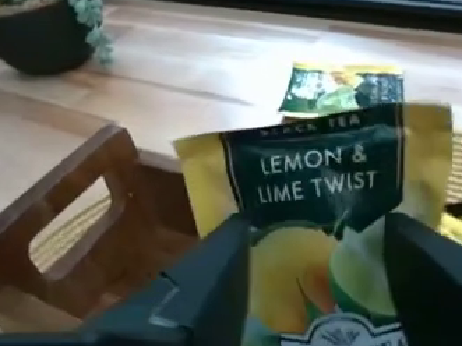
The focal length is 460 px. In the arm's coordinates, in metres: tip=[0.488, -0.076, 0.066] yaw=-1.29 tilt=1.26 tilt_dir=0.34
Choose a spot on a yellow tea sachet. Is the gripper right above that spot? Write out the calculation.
Yellow tea sachet: at (318, 247)
Going straight down, the gripper lands at: (326, 237)
Error right in the image ≈ -0.001 m
Error up in the image ≈ -0.008 m
Image right, in the arm's axes = (cos(yaw), sin(yaw)) = (cos(-1.29), sin(-1.29)) = (0.277, -0.961)
Image up, in the arm's axes = (-sin(yaw), cos(yaw)) = (0.961, 0.277)
Move = error right * image right + error up * image up = -0.001 * (0.277, -0.961) + (-0.008) * (0.961, 0.277) = (-0.008, -0.001) m
Target = tip + move = (0.488, -0.076) + (-0.008, -0.001) = (0.480, -0.077) m
Distance to move = sqrt((-0.008)^2 + (-0.001)^2) = 0.008 m
Lined up (within 0.02 m)? 0.008 < 0.02, so yes
